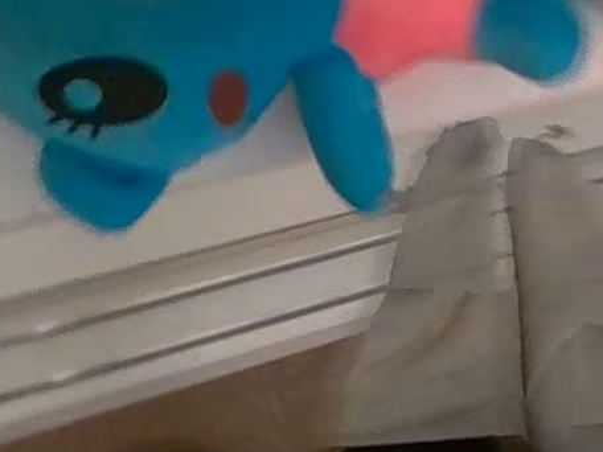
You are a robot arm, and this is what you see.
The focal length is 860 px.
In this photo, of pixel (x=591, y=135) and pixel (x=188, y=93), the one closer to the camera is pixel (x=188, y=93).
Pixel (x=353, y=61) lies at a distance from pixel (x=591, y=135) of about 0.632m.
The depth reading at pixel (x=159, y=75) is 0.219m.
